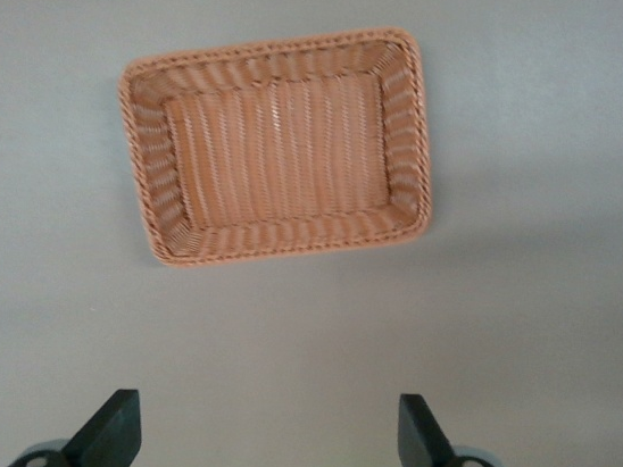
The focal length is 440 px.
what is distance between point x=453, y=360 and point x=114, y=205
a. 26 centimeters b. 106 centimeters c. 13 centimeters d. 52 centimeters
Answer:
d
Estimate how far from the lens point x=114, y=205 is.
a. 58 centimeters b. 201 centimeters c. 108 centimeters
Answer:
a
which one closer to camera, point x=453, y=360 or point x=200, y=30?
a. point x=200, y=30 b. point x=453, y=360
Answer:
a
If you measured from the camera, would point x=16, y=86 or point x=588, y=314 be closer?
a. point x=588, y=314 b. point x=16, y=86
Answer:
b
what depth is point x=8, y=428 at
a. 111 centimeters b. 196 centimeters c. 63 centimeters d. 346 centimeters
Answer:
c
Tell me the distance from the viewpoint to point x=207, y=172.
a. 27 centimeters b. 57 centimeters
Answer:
b
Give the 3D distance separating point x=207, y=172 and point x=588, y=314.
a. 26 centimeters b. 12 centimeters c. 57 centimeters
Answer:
c
